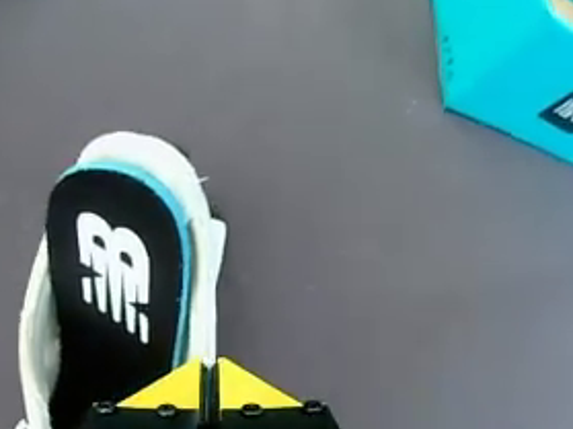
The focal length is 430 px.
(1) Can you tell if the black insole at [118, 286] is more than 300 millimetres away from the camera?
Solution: No.
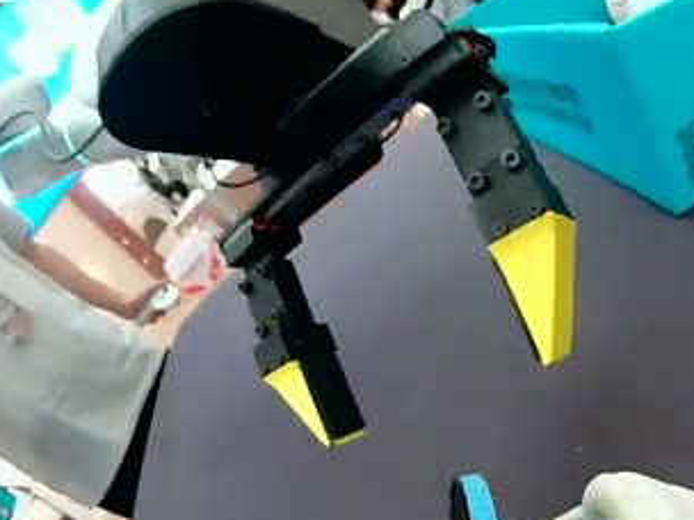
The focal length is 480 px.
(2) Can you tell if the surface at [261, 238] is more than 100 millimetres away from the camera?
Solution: Yes.
